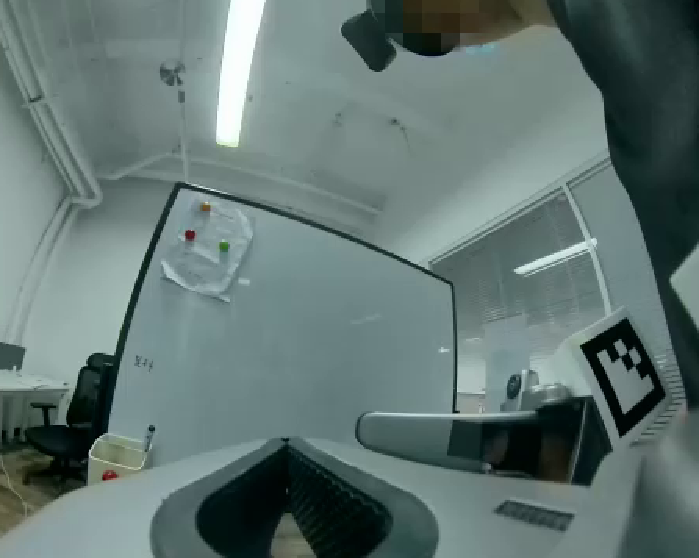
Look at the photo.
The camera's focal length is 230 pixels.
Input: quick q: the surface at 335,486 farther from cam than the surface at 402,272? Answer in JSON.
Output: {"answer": false}
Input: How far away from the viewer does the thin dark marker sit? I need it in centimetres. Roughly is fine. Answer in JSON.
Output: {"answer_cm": 29}
